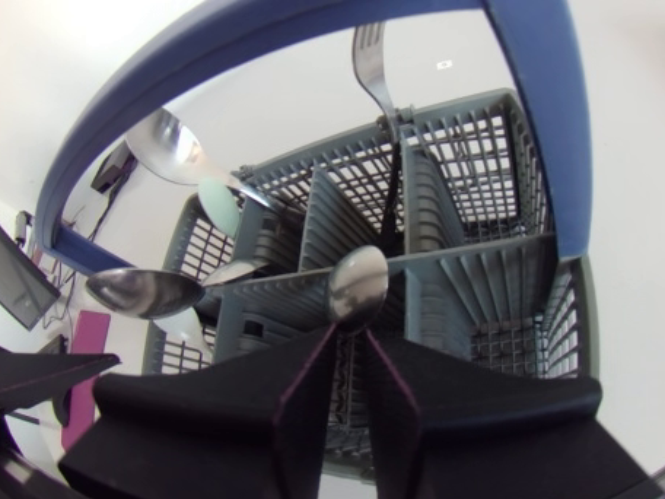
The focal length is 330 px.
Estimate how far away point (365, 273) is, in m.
0.105
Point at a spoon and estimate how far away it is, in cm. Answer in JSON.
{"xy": [356, 285], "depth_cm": 10.4}
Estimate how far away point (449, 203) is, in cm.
16.5
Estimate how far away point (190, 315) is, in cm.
18.1
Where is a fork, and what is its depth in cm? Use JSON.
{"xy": [374, 66], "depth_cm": 13.4}
